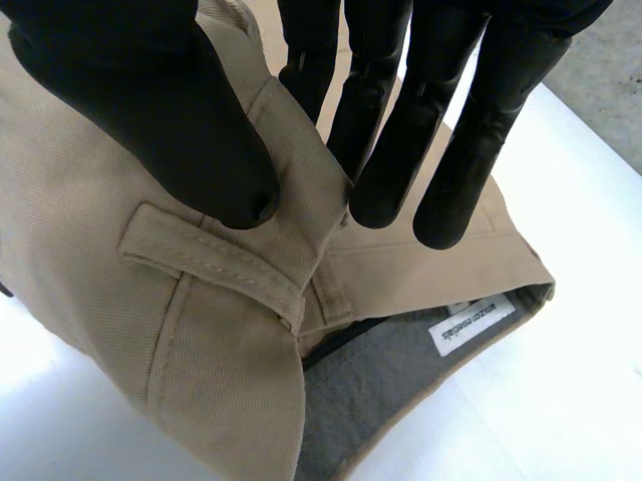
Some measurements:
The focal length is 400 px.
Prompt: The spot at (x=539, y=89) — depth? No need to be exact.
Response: 58 centimeters.

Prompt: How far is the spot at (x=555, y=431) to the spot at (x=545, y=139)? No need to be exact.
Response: 36 centimeters.

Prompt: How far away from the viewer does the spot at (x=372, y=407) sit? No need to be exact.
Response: 18 centimeters.

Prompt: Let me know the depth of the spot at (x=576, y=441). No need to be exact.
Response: 23 centimeters.

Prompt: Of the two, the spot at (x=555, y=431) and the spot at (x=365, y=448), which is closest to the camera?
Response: The spot at (x=365, y=448).

